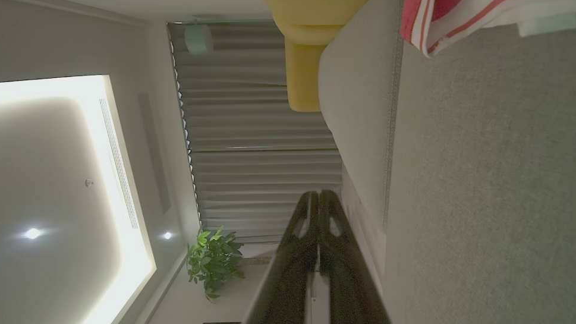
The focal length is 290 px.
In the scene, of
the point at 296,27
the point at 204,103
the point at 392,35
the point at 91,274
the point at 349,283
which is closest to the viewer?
the point at 349,283

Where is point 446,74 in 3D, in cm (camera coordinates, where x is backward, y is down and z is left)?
(-23.4, -7.3, -13.2)

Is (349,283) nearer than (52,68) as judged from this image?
Yes

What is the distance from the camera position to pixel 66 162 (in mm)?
2576

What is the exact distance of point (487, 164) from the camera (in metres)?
0.178

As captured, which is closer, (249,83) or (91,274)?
(91,274)

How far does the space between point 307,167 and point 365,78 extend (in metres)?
3.295

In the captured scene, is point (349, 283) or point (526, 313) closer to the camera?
point (349, 283)

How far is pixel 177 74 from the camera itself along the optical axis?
3.672 m

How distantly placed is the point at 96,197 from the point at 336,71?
2720 millimetres

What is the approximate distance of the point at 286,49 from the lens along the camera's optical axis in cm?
274.0

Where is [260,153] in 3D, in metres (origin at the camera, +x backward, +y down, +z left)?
(-3.908, -0.113, 0.359)

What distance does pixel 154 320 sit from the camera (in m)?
3.122

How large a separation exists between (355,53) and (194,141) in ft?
11.207

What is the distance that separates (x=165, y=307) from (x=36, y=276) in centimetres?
138.4

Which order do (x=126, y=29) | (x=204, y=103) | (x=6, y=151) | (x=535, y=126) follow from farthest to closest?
1. (x=204, y=103)
2. (x=126, y=29)
3. (x=6, y=151)
4. (x=535, y=126)

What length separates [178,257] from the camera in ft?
13.666

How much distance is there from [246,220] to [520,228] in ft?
13.724

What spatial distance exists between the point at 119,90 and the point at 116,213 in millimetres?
1257

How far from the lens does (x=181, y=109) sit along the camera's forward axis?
3.772 meters

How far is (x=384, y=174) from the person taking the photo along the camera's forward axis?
2.007ft

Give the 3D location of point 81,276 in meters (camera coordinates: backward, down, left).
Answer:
(-2.679, 1.014, 1.824)

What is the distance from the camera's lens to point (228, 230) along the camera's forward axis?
403.8cm
